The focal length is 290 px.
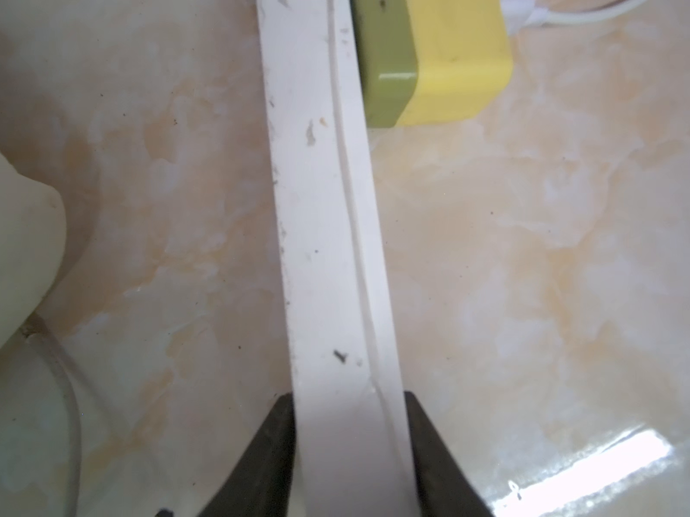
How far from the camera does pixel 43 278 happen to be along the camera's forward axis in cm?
9.4

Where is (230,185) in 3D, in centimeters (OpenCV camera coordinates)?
(-4.5, -2.7, 11.2)

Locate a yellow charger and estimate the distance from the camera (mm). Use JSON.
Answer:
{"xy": [453, 66], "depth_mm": 84}

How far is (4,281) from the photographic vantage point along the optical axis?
0.284ft

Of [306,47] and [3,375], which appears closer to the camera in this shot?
[306,47]

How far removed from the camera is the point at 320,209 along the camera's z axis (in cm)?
7.1

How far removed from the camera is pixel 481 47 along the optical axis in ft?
0.282

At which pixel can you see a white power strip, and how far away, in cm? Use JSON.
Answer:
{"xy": [318, 223], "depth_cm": 7.1}

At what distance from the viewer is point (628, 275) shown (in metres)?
0.099

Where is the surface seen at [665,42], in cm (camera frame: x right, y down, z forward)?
(11.6, -7.4, 10.3)

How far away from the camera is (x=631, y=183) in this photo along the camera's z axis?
0.101 metres

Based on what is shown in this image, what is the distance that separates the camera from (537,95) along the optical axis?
0.105m

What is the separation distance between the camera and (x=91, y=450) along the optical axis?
0.109m

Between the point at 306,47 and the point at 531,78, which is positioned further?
the point at 531,78

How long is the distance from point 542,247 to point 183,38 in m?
0.161

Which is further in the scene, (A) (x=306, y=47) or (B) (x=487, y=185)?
(B) (x=487, y=185)

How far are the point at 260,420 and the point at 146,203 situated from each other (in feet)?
0.294

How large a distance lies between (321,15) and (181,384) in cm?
12.3

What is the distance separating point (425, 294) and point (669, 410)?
3.28 inches
